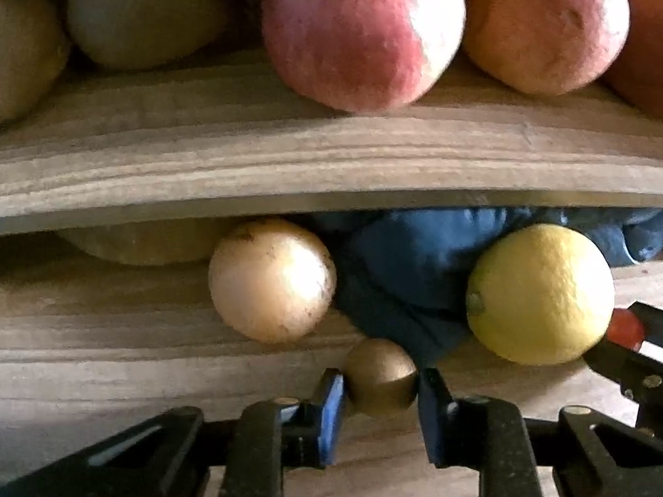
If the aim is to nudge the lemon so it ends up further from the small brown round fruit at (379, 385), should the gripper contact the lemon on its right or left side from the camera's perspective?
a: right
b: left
b: left
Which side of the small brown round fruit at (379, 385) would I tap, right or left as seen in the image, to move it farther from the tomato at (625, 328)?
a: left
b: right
b: right
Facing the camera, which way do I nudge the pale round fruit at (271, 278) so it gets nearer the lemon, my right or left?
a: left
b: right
a: left
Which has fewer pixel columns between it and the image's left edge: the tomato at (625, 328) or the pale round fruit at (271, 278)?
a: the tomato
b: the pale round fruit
b: the pale round fruit
